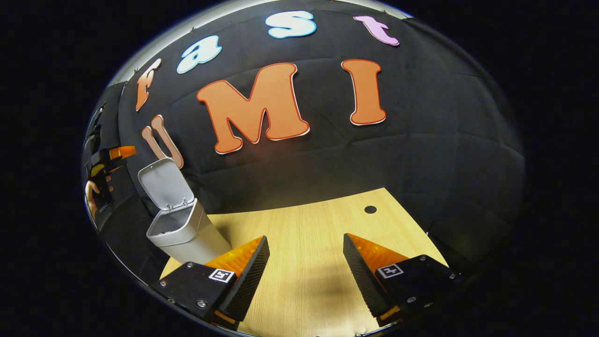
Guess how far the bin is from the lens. 280mm
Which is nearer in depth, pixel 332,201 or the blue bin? blue bin not visible
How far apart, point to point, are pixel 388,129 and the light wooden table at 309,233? 565mm
